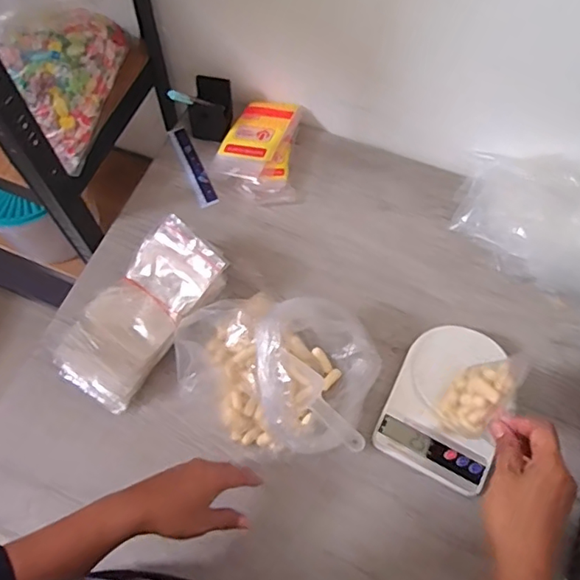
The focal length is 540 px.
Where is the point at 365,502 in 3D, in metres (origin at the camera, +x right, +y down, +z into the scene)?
(0.085, 0.242, 0.648)

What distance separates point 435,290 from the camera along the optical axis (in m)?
0.754

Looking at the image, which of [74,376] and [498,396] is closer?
[498,396]

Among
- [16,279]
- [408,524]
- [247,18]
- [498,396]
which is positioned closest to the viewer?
[498,396]

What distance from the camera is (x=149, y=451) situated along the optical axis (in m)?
0.671

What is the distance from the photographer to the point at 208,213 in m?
0.791

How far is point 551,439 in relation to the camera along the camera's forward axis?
1.597ft

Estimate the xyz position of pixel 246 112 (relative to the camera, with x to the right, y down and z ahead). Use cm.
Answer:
(-6.8, -27.8, 83.1)

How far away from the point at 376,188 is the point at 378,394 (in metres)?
0.309

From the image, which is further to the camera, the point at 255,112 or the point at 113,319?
the point at 255,112

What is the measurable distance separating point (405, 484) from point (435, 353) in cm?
15.7

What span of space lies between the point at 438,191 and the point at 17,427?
2.147 feet

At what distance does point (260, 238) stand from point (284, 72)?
0.277 m

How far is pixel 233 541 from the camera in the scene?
0.625m

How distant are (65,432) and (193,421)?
6.34 inches

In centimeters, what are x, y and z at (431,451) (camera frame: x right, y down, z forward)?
(16.3, 18.6, 66.0)

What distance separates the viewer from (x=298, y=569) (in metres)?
0.623

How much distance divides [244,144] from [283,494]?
48.4 cm

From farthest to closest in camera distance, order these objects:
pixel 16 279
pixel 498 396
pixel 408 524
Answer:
1. pixel 16 279
2. pixel 408 524
3. pixel 498 396

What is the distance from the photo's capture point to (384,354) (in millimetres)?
716

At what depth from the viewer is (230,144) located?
0.804 metres

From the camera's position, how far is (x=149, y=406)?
2.236ft

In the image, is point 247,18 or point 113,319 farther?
point 247,18
